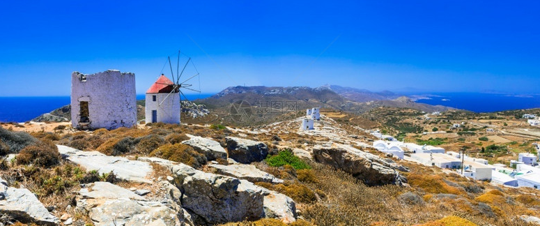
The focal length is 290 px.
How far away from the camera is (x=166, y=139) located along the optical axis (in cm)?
1283

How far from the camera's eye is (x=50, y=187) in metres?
5.57

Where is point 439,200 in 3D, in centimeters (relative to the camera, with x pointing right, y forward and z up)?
(653, 1137, -338)

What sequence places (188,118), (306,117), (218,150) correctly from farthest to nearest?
(306,117) → (188,118) → (218,150)

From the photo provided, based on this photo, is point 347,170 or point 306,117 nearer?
point 347,170

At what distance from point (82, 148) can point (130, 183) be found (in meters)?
6.99

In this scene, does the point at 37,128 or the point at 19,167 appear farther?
the point at 37,128

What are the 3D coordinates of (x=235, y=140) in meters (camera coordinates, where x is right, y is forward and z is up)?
(-1.66, 14.01, -1.33)

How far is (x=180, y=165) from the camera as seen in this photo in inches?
286

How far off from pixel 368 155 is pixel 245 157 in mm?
6707

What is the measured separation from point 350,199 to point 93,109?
17.8 m

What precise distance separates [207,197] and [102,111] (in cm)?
1644

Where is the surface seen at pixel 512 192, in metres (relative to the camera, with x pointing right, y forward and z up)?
(17.60, 21.50, -5.75)

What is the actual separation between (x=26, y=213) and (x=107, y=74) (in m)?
17.0

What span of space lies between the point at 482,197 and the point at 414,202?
544 cm

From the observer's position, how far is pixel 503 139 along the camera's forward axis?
62608mm

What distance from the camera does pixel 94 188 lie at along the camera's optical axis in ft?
18.9

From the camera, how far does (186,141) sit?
11976 millimetres

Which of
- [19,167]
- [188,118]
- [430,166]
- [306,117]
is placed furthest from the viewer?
[306,117]

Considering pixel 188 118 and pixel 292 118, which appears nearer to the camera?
pixel 188 118

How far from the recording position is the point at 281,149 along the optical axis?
16419 mm

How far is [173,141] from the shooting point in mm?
12765

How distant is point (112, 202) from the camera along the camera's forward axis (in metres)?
5.17
